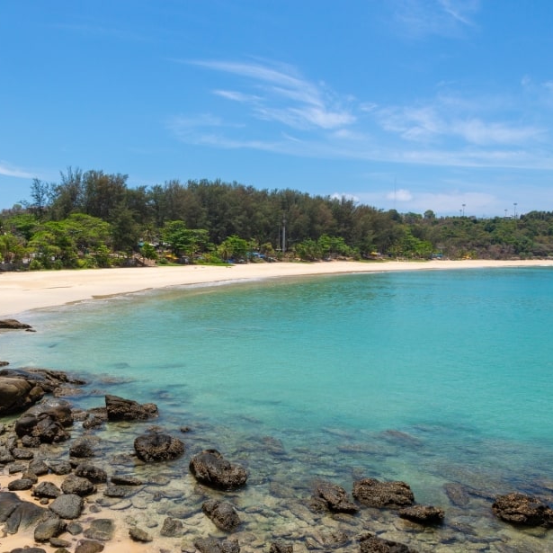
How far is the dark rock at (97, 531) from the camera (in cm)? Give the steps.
Edges: (84, 531), (114, 531)
Real size ≈ 37.3 cm
Size in the image = 114 − 84 = 30 px
Focal length ≈ 520 px
Distance = focal length × real size ÷ size in the image = 520 × 37.3 ÷ 30 = 646.5 cm
